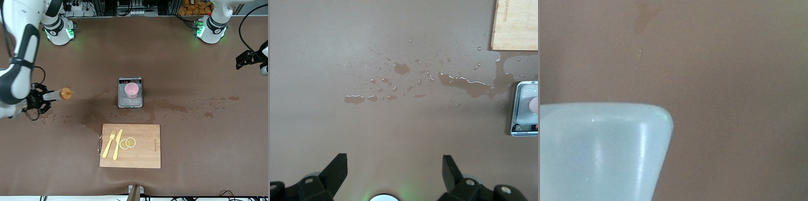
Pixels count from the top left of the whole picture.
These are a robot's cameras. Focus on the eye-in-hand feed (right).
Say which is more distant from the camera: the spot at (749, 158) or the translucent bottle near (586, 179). the spot at (749, 158)
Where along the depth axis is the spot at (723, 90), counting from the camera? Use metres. 0.55 m
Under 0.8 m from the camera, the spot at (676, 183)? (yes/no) yes
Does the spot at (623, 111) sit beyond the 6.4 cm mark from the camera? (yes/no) yes
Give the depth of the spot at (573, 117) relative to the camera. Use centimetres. 13 cm
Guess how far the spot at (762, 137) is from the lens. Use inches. 25 in
